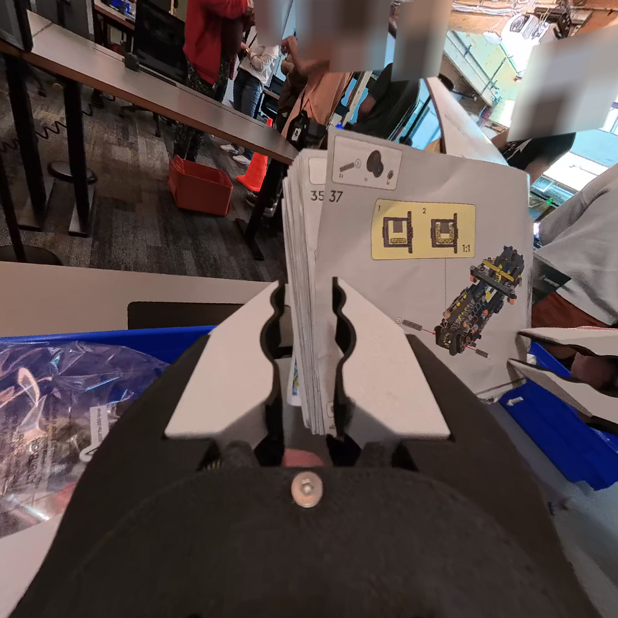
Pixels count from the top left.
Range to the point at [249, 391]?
0.073 metres
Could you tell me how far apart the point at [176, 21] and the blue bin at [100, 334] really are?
3.638 metres
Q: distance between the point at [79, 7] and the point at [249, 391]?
2.279 metres
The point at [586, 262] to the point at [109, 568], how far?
1.233 metres
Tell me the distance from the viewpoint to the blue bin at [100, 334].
0.195 metres
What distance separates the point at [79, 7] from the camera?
1.306 metres
